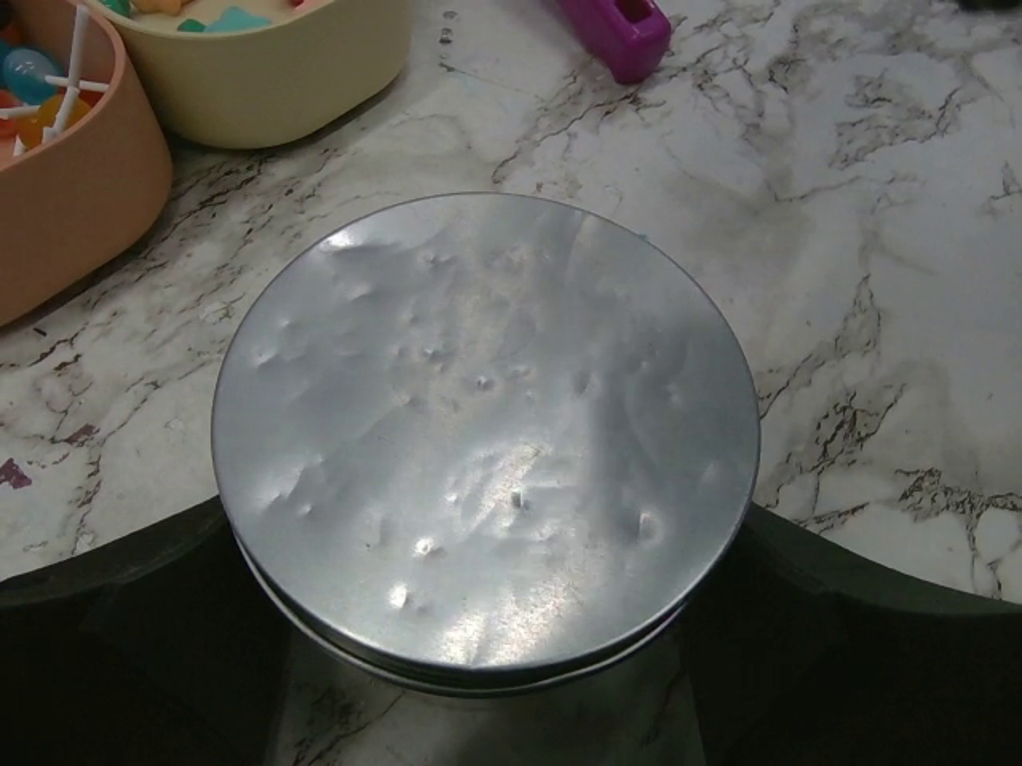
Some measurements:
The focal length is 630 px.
What's the range from the camera to the orange tray (cm)? Say it as you would aloud. -> fifteen centimetres
I'm about to grab the round silver tin. How wide is it (cm)? Say it as you would aloud. -> eight centimetres
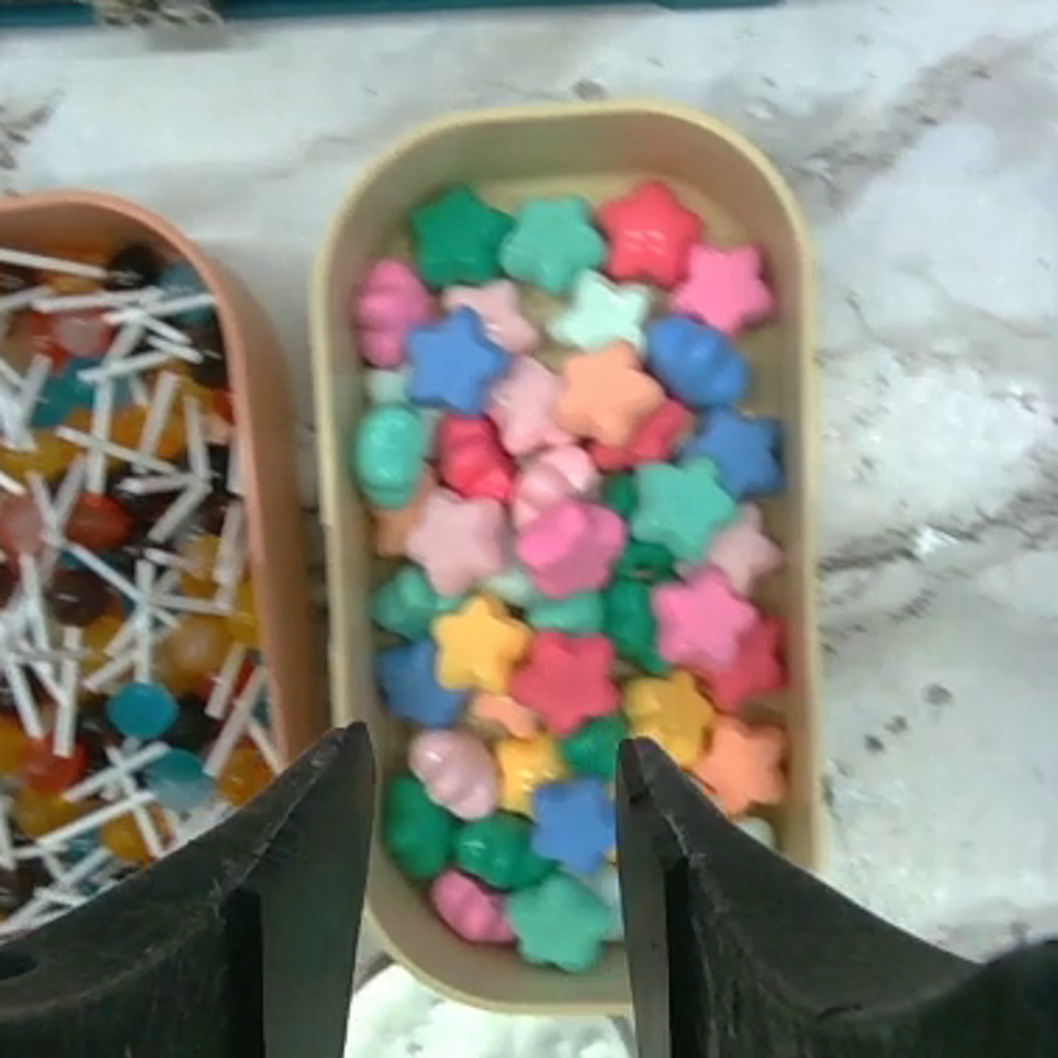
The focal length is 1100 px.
What's the range from the camera to the candies (cm)? Say it as you would aloud. -> twenty-three centimetres
I'm about to grab one of the candies. How wide is it (cm)? Say it as you would aloud. -> two centimetres
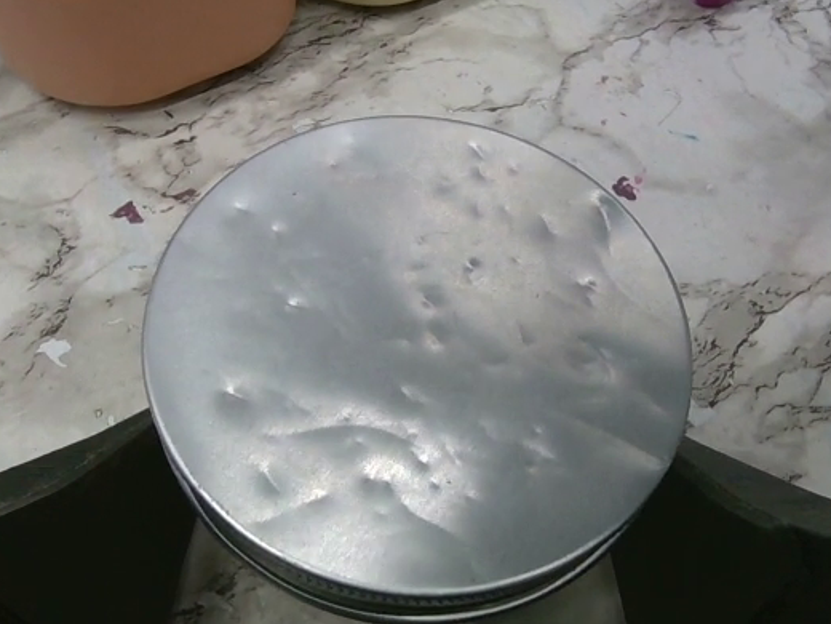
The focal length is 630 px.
What's the range from the camera to the dented silver tin (cm)? Say it as you would aloud. -> nine centimetres
I'm about to grab the dented silver tin. How wide is it (cm)? Say it as you would aloud. -> eight centimetres
